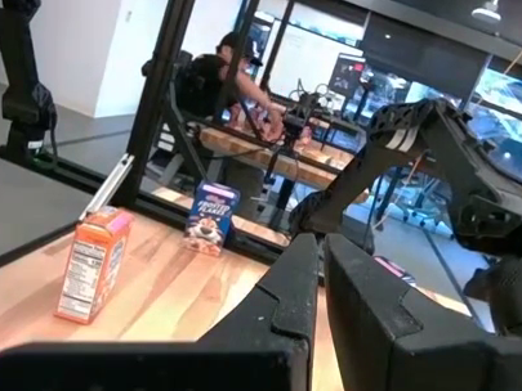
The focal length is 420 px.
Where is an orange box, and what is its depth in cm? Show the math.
Position in the image: (103, 230)
Endpoints: (77, 322), (109, 207)
Apparent span = sqrt((109 - 77)^2 + (322 - 207)^2) = 119 px
Physical span ≈ 13.7 cm
Depth = focal length * physical span / apparent span = 420 * 13.7 / 119 = 48.4 cm
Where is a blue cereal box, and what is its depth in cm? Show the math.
Position in the image: (215, 200)
Endpoints: (201, 251), (220, 185)
Apparent span = sqrt((220 - 201)^2 + (251 - 185)^2) = 69 px
Physical span ≈ 12.6 cm
Depth = focal length * physical span / apparent span = 420 * 12.6 / 69 = 76.7 cm
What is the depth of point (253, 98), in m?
2.012
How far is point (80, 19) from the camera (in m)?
4.159
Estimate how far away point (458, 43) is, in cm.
447.2
